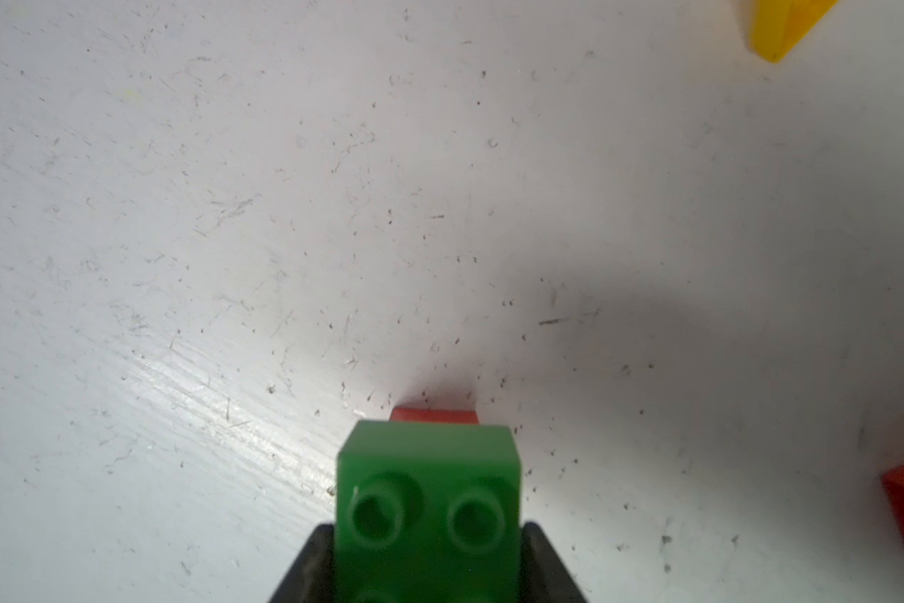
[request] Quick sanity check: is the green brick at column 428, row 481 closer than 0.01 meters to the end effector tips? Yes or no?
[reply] no
